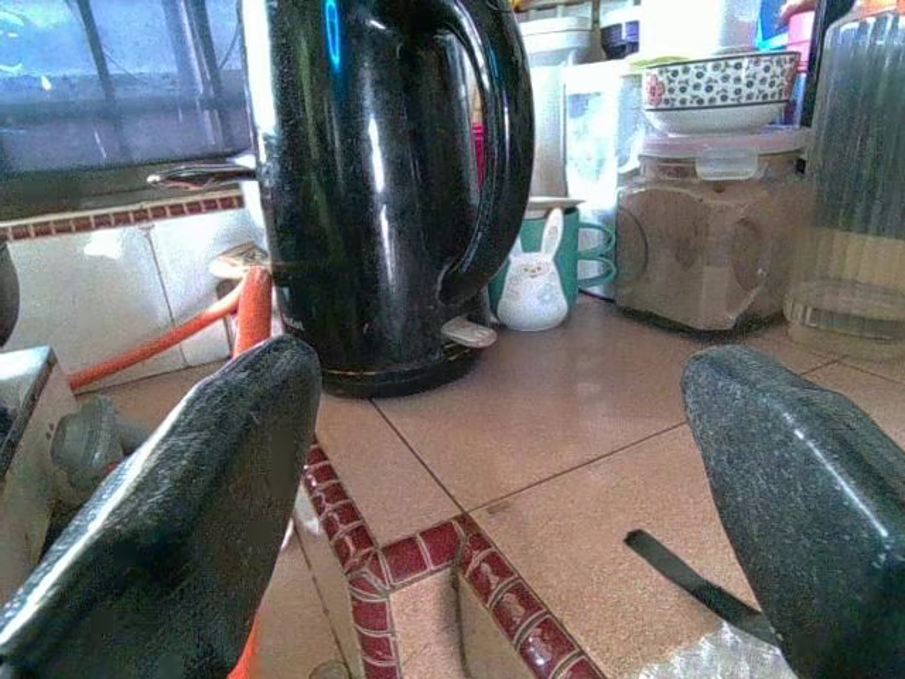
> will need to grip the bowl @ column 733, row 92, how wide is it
about 1.9 in
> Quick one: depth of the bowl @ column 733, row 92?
about 14.9 in
